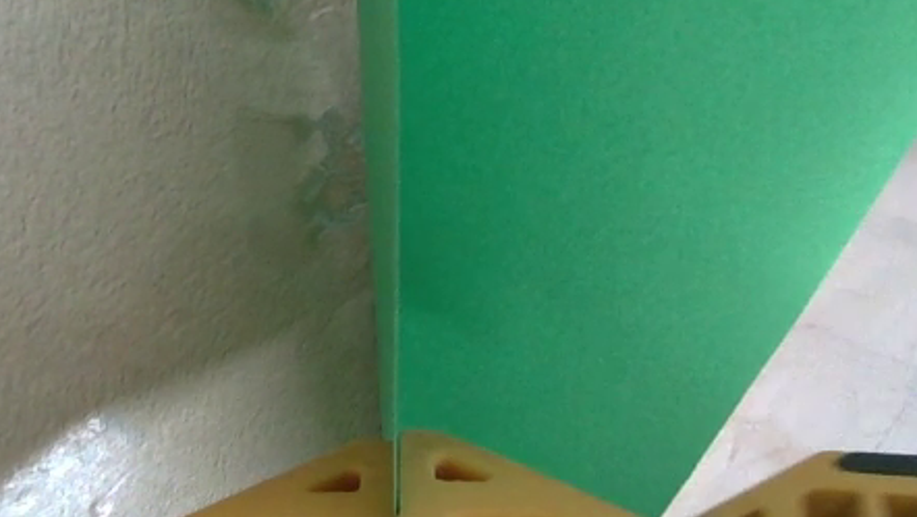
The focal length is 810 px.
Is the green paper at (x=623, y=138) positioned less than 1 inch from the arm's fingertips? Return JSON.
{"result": false}

